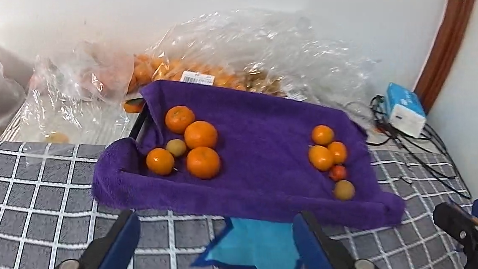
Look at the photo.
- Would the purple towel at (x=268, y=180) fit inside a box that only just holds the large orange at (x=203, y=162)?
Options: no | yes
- no
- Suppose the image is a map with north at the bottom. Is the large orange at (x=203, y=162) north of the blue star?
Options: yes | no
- no
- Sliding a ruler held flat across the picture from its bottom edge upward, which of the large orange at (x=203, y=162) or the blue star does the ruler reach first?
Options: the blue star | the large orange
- the blue star
